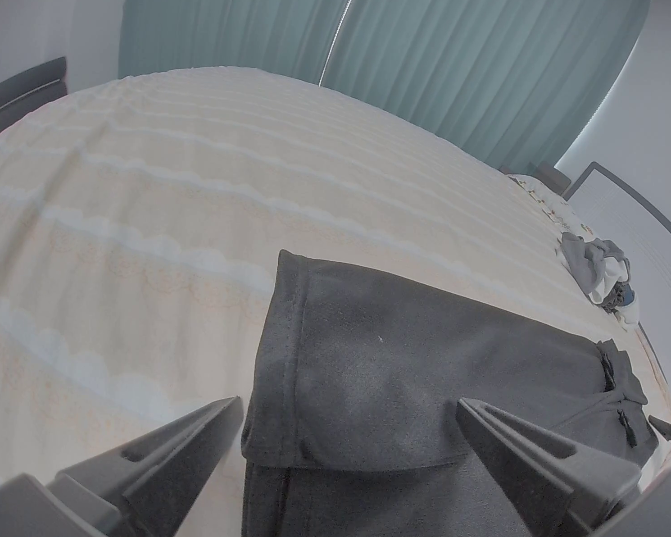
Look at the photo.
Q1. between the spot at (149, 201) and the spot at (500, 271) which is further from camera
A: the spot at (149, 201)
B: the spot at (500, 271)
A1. B

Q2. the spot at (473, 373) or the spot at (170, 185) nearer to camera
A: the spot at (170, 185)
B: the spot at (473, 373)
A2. B

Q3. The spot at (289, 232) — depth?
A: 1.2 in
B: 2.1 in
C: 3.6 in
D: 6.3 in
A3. D

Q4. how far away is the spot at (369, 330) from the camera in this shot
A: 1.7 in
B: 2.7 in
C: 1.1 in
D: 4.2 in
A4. D

